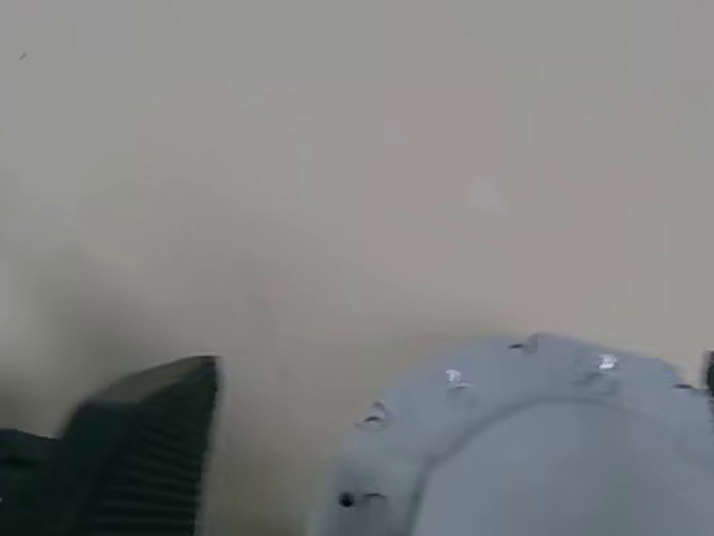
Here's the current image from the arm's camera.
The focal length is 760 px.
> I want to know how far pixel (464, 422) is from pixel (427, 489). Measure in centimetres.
Roughly 1.4 cm.
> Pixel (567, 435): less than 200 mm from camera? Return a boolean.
True
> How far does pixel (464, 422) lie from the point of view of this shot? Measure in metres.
Its depth is about 0.131 m.
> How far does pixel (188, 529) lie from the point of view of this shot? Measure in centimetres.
The camera is 8.5 cm from pixel (188, 529).
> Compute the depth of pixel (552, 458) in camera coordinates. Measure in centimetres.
Depth: 12.5 cm.
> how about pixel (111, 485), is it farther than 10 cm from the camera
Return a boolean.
False
